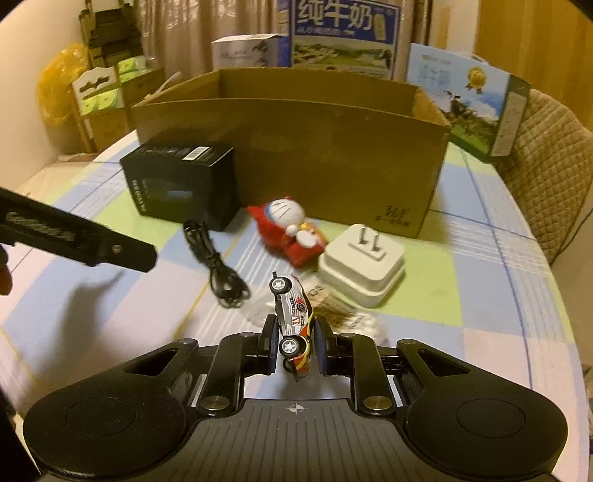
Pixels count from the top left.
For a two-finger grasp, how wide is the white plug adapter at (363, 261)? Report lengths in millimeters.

roughly 62 mm

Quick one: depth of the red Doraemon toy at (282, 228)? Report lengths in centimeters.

It's about 23.4 cm away.

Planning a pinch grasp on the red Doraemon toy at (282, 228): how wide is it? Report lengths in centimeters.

That'd be about 4.4 cm.

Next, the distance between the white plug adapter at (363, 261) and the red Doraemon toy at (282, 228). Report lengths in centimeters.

About 7.2 cm.

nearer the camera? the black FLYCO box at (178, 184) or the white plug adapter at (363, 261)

It's the white plug adapter.

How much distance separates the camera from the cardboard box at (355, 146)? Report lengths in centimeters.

That's 22.5 cm.

